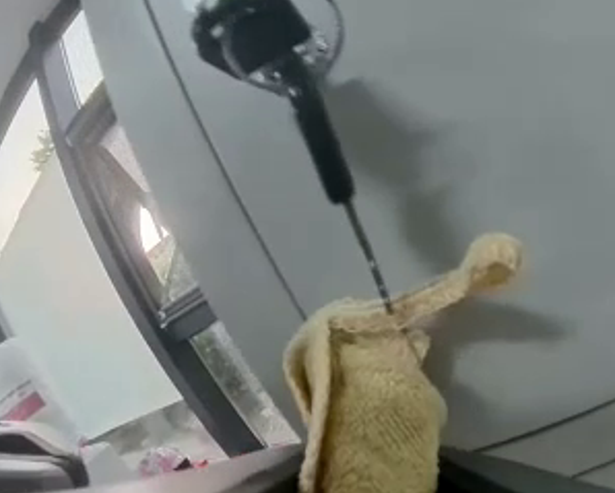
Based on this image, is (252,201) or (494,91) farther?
(252,201)

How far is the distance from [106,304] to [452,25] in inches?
60.89

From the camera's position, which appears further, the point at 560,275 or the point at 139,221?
the point at 139,221

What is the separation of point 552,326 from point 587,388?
0.03 meters

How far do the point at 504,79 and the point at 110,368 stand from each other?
180.1 centimetres

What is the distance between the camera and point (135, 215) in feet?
4.15

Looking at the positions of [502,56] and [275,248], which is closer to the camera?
[502,56]

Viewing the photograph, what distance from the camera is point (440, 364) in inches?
3.60

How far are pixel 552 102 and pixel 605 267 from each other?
0.05 meters

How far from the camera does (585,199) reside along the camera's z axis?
0.07 m

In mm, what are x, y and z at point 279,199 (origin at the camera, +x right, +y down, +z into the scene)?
(-8, -14, 96)

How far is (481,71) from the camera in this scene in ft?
0.23

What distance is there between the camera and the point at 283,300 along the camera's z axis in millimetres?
102

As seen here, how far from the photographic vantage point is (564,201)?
67 mm

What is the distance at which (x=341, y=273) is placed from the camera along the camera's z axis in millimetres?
93

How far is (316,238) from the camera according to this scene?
0.09 meters

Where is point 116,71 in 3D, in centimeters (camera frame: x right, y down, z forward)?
(-7.5, -6.9, 11.2)

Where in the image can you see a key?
(327,159)
